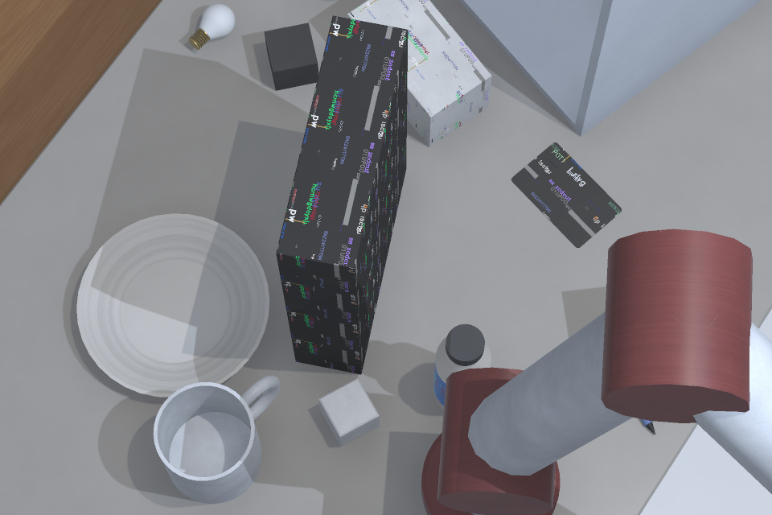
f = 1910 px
The camera sees the block at <349, 412> at a depth of 5 feet.
The offset in depth of the surface at <67, 116> relative to the mug at <212, 438> is 2 feet.
Between the block at <349, 412> and the box at <433, 67>, the distance is 1 foot.
